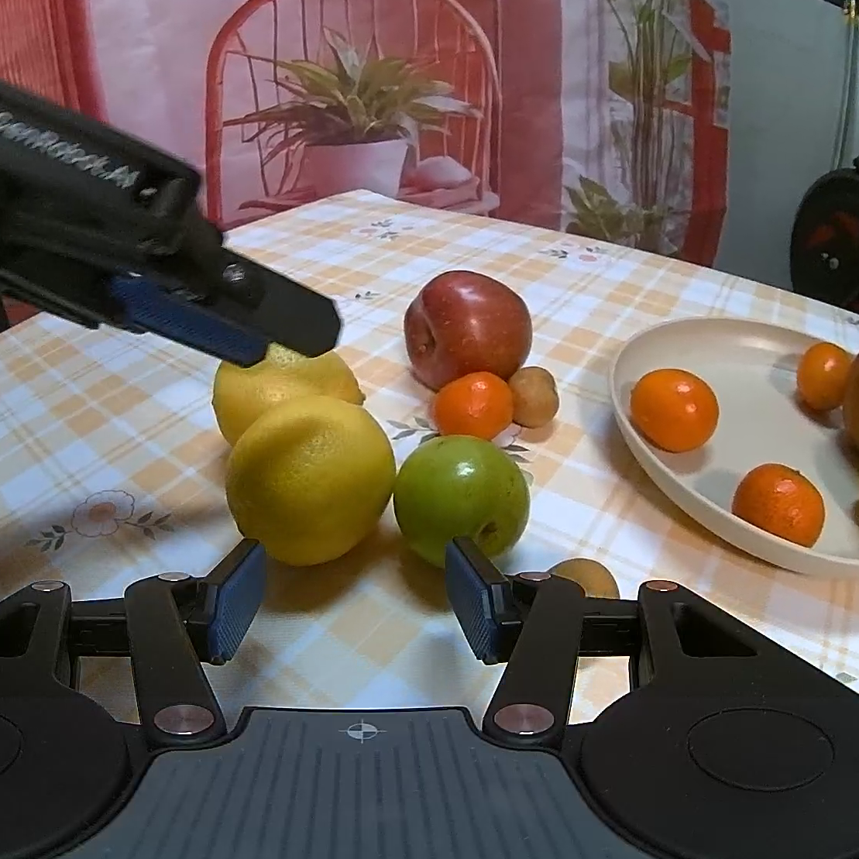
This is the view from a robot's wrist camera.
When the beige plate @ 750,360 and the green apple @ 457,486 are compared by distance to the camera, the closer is the green apple.
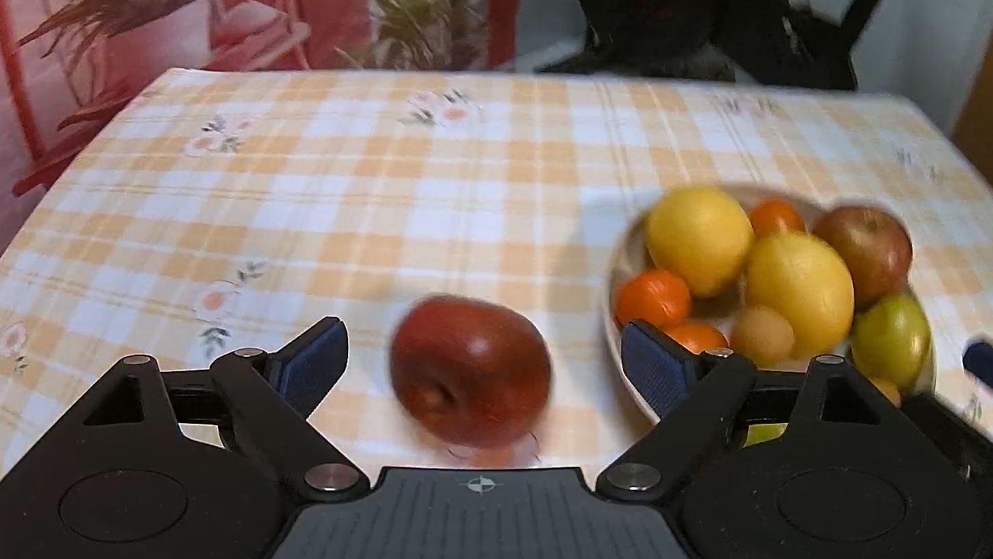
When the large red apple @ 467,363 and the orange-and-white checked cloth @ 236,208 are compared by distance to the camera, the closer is the large red apple.
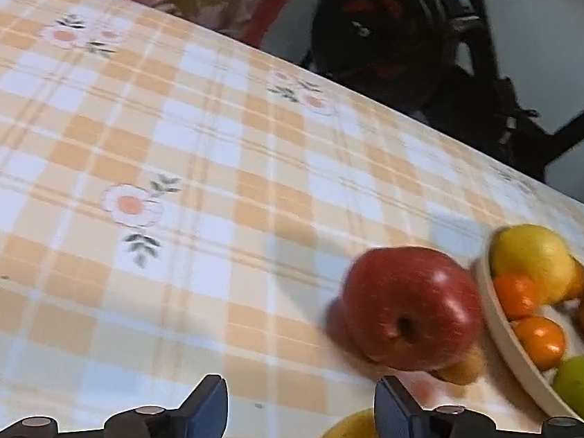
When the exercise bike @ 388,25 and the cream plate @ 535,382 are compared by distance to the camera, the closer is the cream plate.
